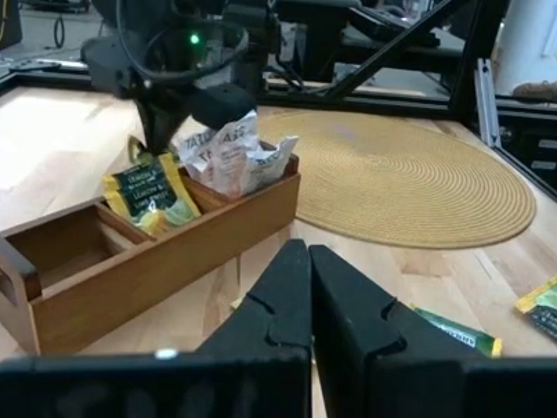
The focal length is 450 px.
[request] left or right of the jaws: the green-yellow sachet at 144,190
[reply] From what I can see, left.
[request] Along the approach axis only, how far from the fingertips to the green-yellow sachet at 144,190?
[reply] 0.225 metres in the pointing direction.
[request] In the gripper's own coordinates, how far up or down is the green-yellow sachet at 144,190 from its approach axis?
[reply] Shift 0.065 metres down.
